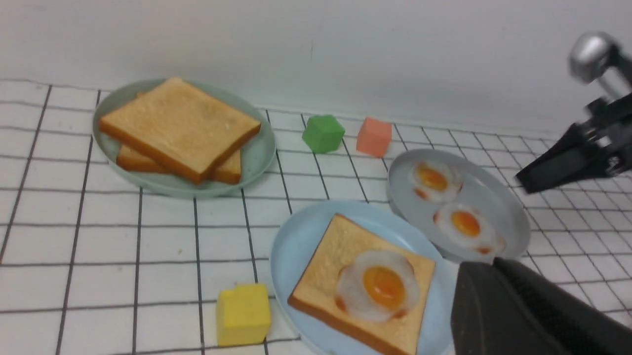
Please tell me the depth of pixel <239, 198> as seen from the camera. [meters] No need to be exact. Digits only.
0.47

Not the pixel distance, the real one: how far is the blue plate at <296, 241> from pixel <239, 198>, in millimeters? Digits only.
78

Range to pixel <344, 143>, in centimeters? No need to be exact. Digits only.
60

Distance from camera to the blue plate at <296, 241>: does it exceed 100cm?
no

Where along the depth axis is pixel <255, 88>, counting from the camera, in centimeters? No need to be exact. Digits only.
58

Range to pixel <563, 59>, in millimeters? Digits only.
704

